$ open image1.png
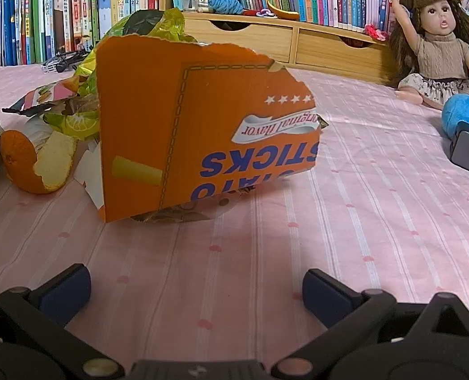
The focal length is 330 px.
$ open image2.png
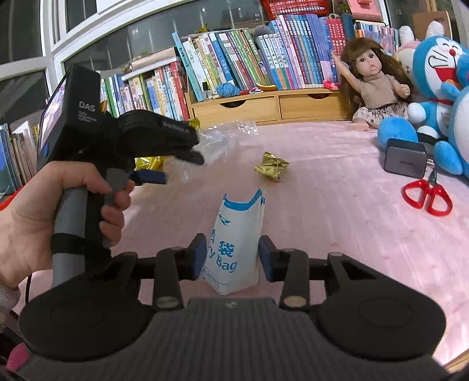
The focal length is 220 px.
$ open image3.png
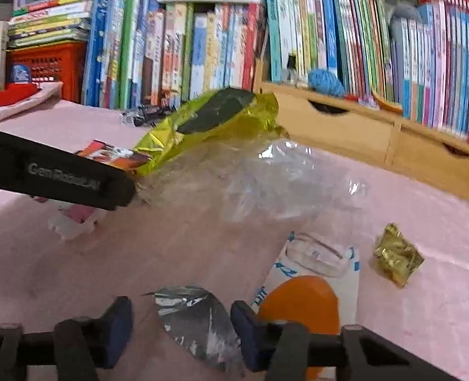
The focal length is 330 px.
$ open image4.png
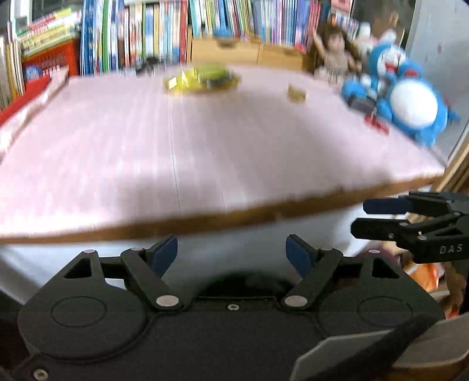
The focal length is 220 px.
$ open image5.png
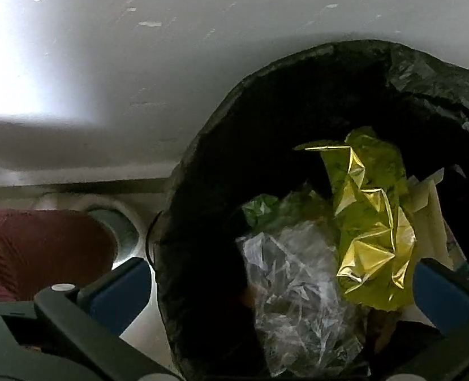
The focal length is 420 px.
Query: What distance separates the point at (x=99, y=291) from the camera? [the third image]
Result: 6.8in
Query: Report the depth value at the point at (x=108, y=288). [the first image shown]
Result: 5.6in
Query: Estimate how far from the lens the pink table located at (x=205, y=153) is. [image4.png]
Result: 10.7in
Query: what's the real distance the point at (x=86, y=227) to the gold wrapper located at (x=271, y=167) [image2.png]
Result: 9.4in
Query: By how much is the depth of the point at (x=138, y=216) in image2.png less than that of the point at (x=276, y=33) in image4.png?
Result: 14.8in
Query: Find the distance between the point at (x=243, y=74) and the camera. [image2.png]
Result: 23.7in
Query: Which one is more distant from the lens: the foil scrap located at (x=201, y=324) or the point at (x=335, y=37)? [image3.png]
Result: The point at (x=335, y=37)
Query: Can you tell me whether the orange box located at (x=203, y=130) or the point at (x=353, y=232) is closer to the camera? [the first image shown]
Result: The orange box located at (x=203, y=130)
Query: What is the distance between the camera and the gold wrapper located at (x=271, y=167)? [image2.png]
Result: 11.7in
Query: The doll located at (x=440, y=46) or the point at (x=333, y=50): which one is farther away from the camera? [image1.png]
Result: The point at (x=333, y=50)
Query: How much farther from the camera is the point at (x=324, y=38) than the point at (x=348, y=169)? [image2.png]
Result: 8.1in
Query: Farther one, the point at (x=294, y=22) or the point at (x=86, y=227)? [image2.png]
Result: The point at (x=294, y=22)
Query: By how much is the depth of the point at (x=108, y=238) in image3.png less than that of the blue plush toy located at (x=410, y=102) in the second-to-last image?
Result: 7.2in
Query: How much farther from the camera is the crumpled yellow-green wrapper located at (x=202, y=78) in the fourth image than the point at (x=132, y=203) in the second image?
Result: 3.0in
